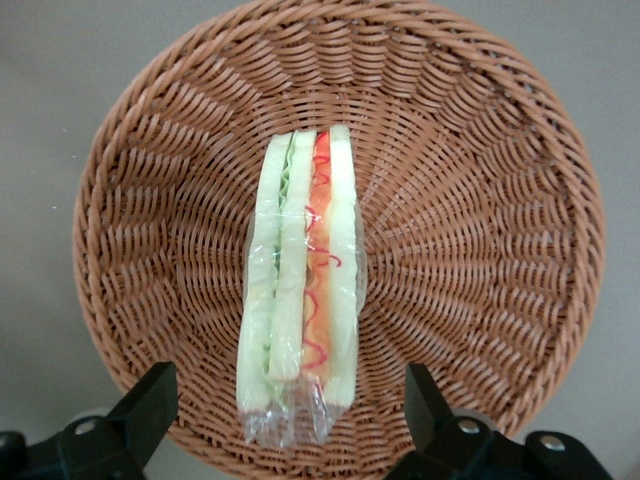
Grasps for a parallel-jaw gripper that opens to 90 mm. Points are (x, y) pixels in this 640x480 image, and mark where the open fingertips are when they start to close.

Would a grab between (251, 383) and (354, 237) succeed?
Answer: No

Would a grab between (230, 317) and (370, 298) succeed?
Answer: Yes

